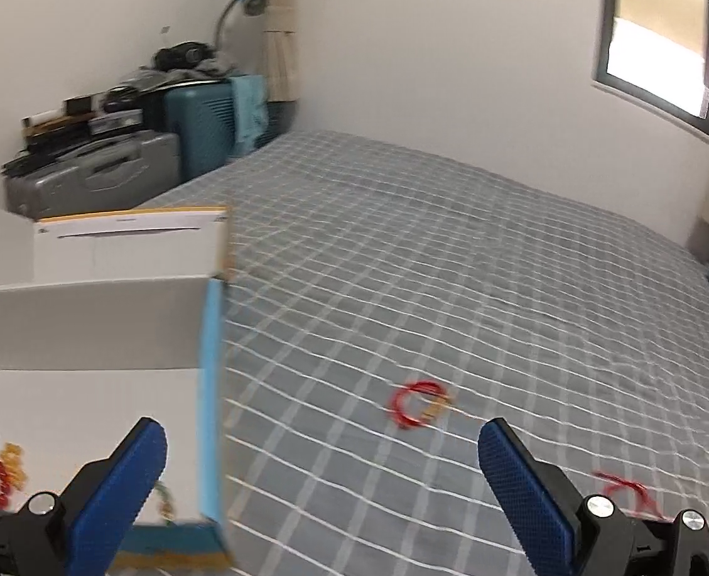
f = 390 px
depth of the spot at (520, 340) around 53.9 cm
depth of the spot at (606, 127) around 91.3 cm
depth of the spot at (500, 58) around 95.8 cm
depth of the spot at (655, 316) around 66.4 cm
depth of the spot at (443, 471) around 33.1 cm
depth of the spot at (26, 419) around 28.6 cm
